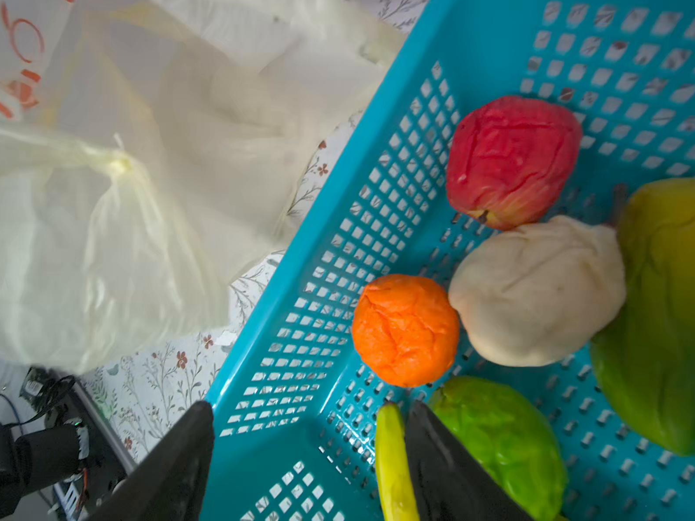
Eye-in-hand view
Question: A horizontal line sweeps down the photo from the top edge. Which of the bumpy green fruit seen at (494, 421) or the orange seen at (404, 330) does it touch first?
Answer: The orange.

Question: After a horizontal flip of this photo, the gripper would be on which side of the bumpy green fruit seen at (494, 421): left or right?
Answer: Right.

